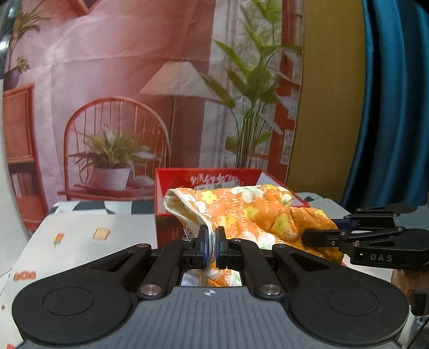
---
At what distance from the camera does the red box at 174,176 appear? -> 52.0 cm
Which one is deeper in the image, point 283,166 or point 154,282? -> point 283,166
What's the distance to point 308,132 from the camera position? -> 77.7 cm
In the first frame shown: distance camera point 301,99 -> 74.7 cm
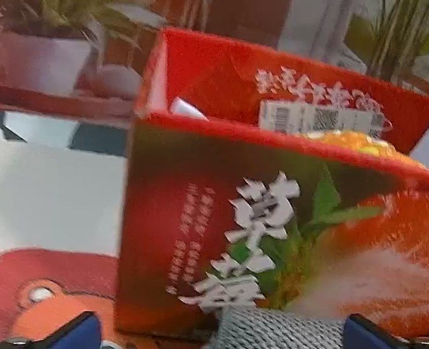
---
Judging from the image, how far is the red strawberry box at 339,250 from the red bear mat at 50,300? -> 16.4 cm
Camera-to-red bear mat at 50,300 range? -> 22.2 cm
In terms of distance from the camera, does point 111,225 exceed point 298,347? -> yes
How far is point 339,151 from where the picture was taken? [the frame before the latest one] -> 74.5 cm
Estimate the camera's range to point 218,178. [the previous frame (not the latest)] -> 55.3 cm
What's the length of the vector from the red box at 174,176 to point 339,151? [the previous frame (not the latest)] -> 68.3 cm
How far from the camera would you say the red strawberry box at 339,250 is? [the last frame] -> 19.2 cm
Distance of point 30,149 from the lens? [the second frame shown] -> 37.2 cm
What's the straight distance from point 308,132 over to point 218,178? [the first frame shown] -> 48.4 cm
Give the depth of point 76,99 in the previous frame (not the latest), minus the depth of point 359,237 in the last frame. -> 35.0 cm
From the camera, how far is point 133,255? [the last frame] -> 18.7 cm
